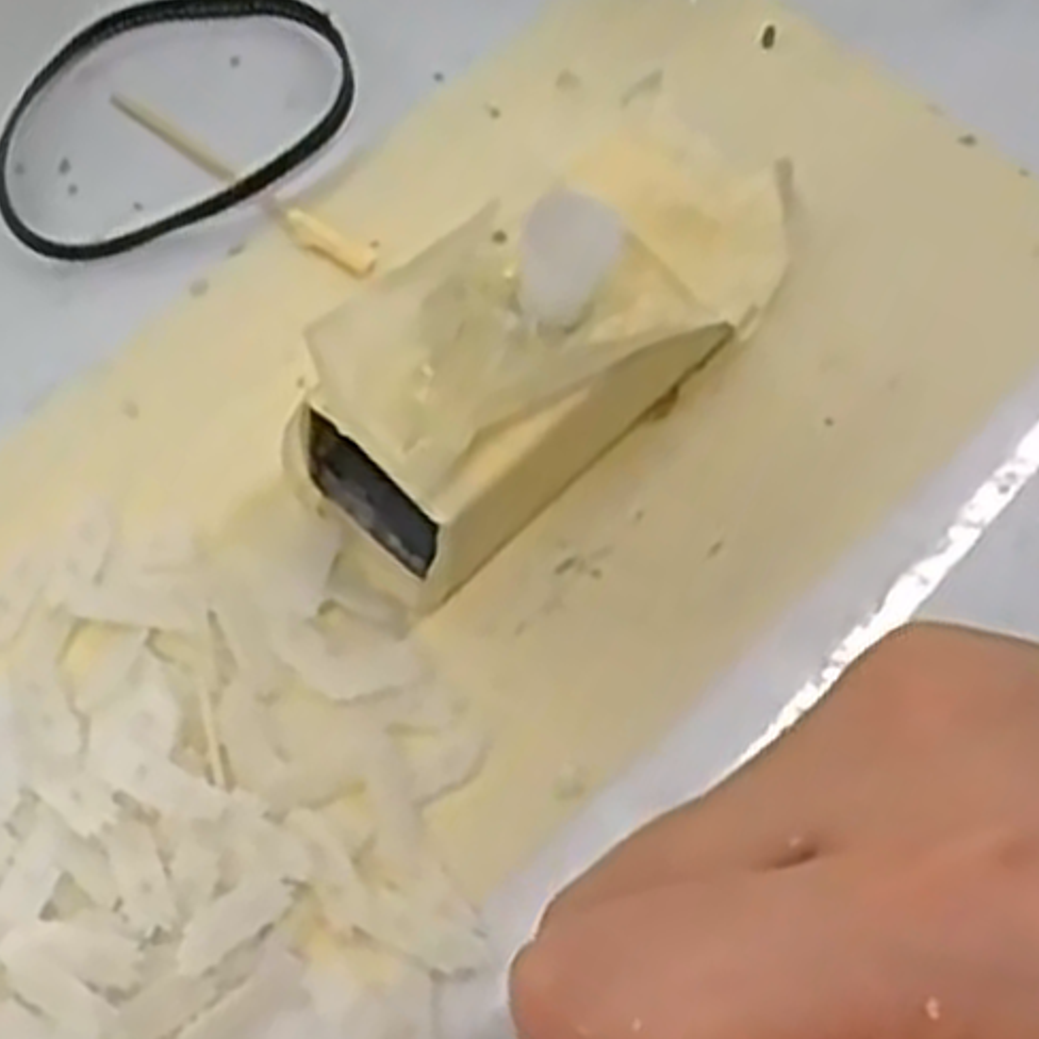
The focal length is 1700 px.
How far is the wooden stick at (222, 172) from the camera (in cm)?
30.0
